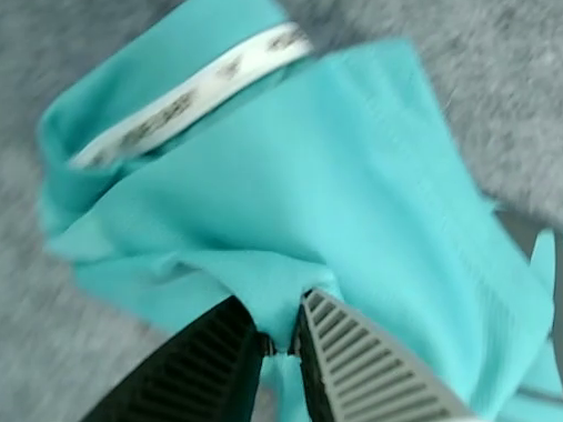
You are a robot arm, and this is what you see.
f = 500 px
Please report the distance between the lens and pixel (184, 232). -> roughly 143 mm
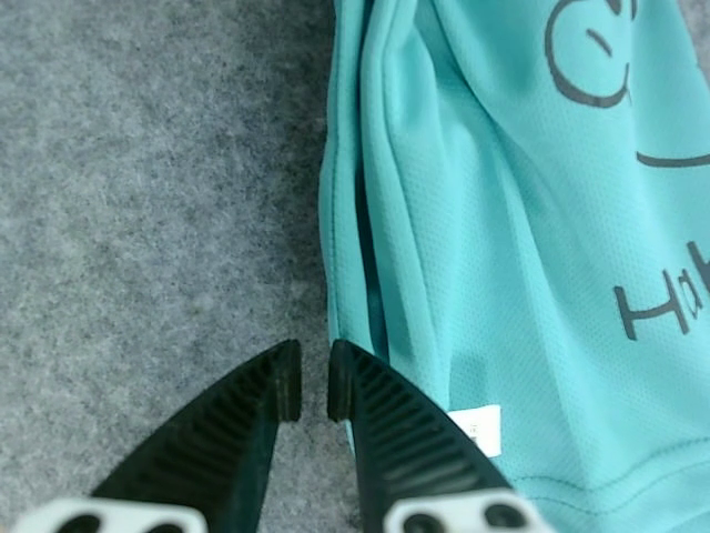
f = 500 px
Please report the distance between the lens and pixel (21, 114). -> roughly 154 mm
